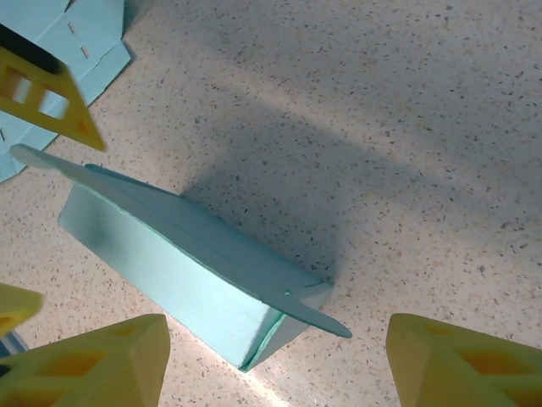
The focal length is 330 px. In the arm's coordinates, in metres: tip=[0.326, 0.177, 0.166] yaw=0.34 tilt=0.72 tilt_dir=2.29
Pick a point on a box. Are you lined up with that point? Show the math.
Box: at (170, 264)
Where the gripper would land if it went straight down: (311, 313)
Offset right in the image ≈ -0.073 m
Offset up in the image ≈ 0.021 m
Image right, in the arm's axes = (cos(yaw), sin(yaw)) = (cos(0.34), sin(0.34)) = (0.943, 0.333)
Image up, in the arm's axes = (-sin(yaw), cos(yaw)) = (-0.333, 0.943)
Move = offset right · image right + offset up · image up = -0.073 · (0.943, 0.333) + 0.021 · (-0.333, 0.943) = (-0.076, -0.005) m
New position = tip + move = (0.326, 0.177) + (-0.076, -0.005) = (0.250, 0.172) m
Length of the move = √((-0.076)² + (-0.005)²) = 0.076 m
Lined up (within 0.02 m)? 0.076 ≥ 0.02, so no
